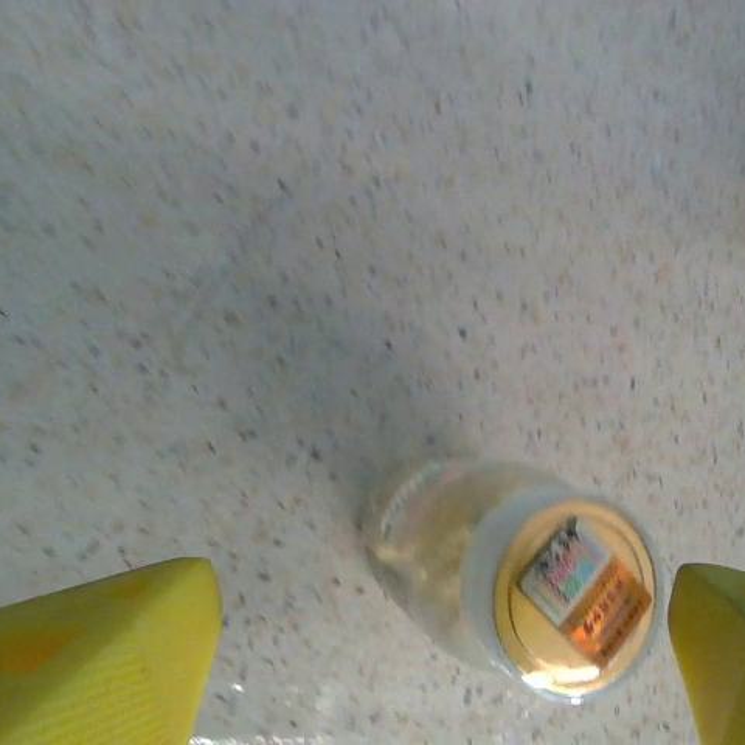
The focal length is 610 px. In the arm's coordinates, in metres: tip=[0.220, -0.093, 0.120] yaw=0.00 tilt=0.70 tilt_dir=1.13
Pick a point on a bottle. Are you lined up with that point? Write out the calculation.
Bottle: pixel (519, 570)
Where the gripper would land, going straight down: (328, 524)
Offset right in the image ≈ 0.022 m
Offset up in the image ≈ 0.000 m
Image right, in the arm's axes = (cos(yaw), sin(yaw)) = (cos(0.00), sin(0.00)) = (1.000, 0.000)
Image up, in the arm's axes = (-sin(yaw), cos(yaw)) = (0.000, 1.000)
Move = offset right × image right + offset up × image up = 0.022 × (1.000, 0.000) + 0.000 × (0.000, 1.000) = (0.022, 0.000) m
Goal = tip + move = (0.220, -0.093) + (0.022, 0.000) = (0.242, -0.093) m
Length of the move = √(0.022² + 0.000²) = 0.022 m
Lined up (within 0.02 m)? 0.022 ≥ 0.02, so no
